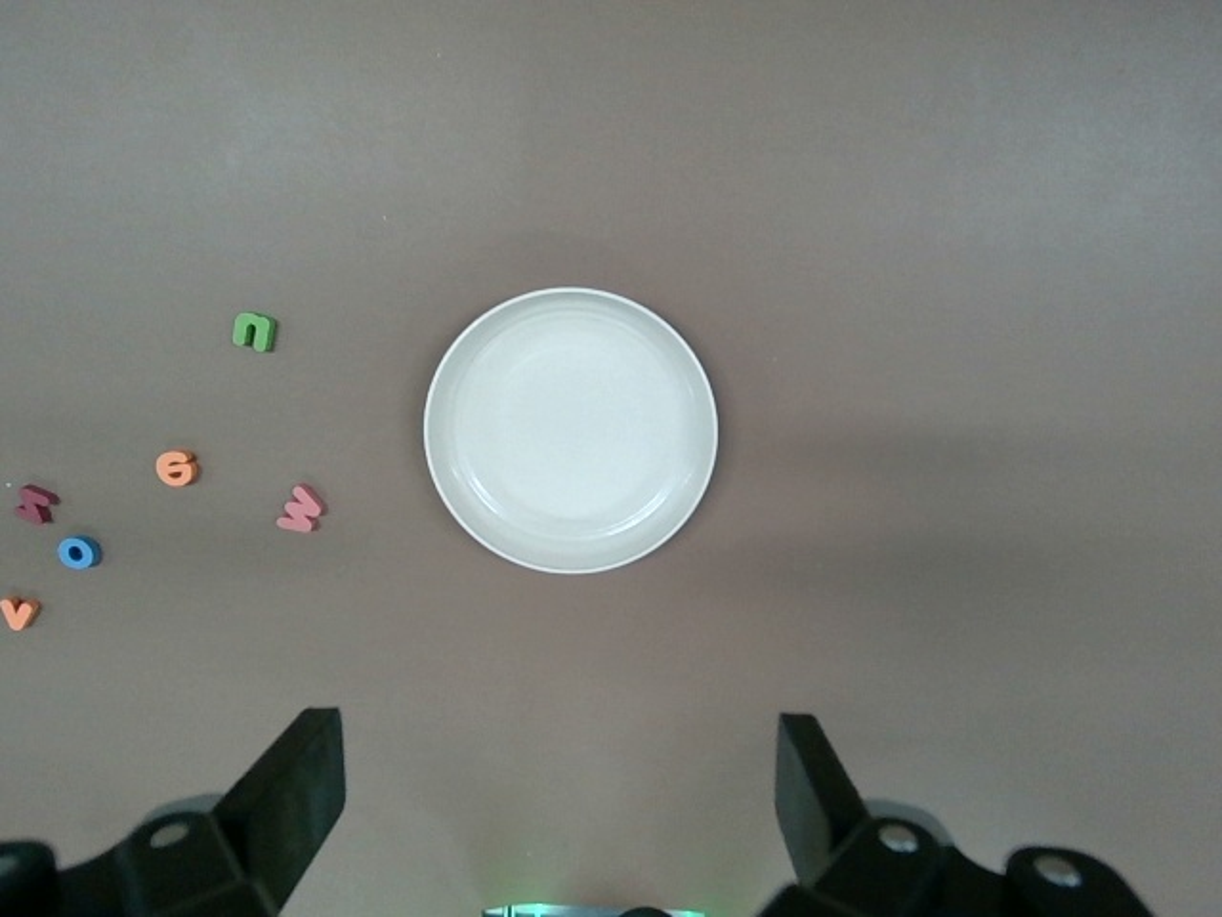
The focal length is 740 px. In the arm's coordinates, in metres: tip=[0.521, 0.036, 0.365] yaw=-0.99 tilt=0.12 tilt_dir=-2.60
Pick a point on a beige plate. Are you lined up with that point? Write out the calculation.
Beige plate: at (571, 428)
Going straight down, the gripper lands at: (597, 423)
Gap right in the image: about -0.018 m
Gap up in the image: about -0.004 m
Image right, in the arm's axes = (cos(yaw), sin(yaw)) = (cos(-0.99), sin(-0.99)) = (0.549, -0.836)
Image up, in the arm's axes = (-sin(yaw), cos(yaw)) = (0.836, 0.549)
Move = gap right * image right + gap up * image up = -0.018 * (0.549, -0.836) + (-0.004) * (0.836, 0.549) = (-0.013, 0.013) m
New position = tip + move = (0.521, 0.036) + (-0.013, 0.013) = (0.508, 0.049) m
Length of the move = sqrt((-0.013)^2 + 0.013^2) = 0.018 m
Lined up (within 0.02 m)? 0.018 < 0.02, so yes
